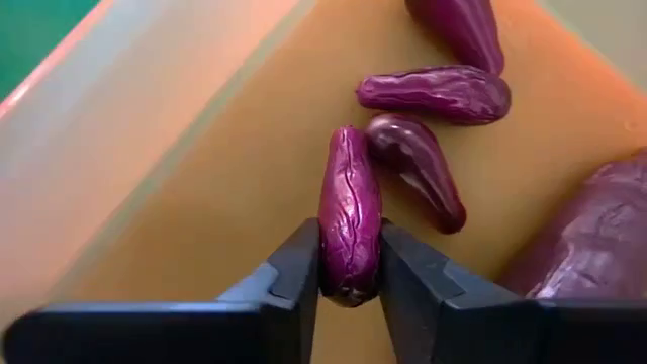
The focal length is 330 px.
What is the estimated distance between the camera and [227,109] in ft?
0.451

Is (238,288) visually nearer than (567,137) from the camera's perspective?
Yes

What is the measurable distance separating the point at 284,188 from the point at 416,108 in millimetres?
62

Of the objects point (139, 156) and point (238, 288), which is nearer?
point (238, 288)

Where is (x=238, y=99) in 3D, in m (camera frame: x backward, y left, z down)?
(-0.138, 0.036, -0.035)

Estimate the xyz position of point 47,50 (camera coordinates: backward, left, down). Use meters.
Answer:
(-0.136, 0.116, -0.056)

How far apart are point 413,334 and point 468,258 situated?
0.265ft

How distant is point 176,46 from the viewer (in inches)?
5.51

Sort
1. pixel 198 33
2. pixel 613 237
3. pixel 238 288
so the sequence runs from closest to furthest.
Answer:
pixel 238 288 < pixel 613 237 < pixel 198 33

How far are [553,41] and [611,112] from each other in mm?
42

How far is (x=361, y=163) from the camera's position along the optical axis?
0.107 metres

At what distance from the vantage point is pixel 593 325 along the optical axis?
0.035 meters

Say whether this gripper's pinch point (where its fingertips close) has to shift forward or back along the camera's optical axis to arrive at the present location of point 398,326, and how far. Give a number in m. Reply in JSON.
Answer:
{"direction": "back", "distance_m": 0.028}

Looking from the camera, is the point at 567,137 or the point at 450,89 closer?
the point at 450,89

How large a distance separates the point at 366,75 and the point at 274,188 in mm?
63

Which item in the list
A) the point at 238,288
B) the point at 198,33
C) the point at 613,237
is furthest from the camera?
the point at 198,33

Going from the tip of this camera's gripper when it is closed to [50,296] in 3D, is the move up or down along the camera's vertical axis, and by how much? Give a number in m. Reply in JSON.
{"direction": "down", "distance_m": 0.027}

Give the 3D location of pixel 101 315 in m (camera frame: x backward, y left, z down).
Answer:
(-0.034, 0.023, 0.014)

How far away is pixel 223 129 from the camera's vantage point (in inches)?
5.39

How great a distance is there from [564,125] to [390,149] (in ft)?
0.295

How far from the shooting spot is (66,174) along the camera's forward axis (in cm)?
13.3

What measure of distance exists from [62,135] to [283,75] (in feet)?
0.311

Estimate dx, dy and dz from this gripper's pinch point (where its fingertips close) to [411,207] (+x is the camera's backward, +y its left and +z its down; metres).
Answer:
(-0.029, -0.026, -0.008)

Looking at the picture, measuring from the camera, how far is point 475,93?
124mm

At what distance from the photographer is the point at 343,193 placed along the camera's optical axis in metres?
0.100

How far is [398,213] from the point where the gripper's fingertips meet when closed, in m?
0.036

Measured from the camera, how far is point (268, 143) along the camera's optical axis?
13.8 centimetres
